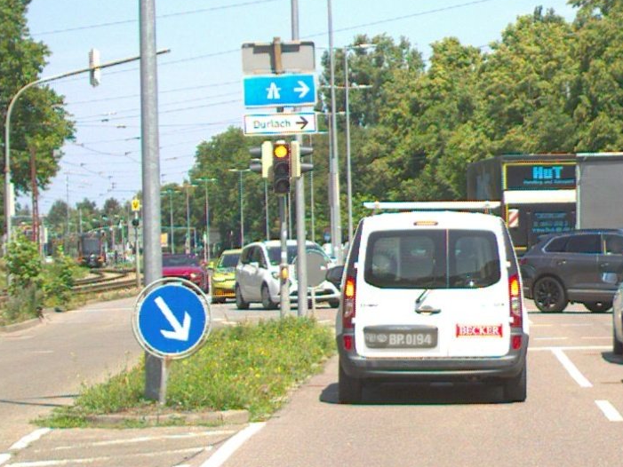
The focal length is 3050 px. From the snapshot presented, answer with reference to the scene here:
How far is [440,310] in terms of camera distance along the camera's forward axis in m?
27.7

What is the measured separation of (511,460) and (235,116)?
28.7 m

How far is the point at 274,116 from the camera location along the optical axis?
49685 mm

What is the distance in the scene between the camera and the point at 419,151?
49679 millimetres

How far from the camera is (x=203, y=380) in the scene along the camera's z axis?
27652 millimetres

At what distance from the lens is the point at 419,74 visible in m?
49.7

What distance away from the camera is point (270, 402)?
2588cm

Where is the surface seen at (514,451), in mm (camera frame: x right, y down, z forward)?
(1461, 1567, 21944)

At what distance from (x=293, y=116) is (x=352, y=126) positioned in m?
0.97

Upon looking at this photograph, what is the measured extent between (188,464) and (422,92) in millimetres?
29336

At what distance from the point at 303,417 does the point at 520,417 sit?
1.84 meters

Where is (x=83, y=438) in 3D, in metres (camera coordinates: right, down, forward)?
(-1.77, 1.58, 23.79)

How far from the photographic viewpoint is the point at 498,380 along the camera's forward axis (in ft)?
91.2

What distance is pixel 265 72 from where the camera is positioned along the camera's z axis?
4973 cm

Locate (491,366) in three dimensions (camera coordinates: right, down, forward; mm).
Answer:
(1631, 1195, 27493)

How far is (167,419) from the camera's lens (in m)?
25.1
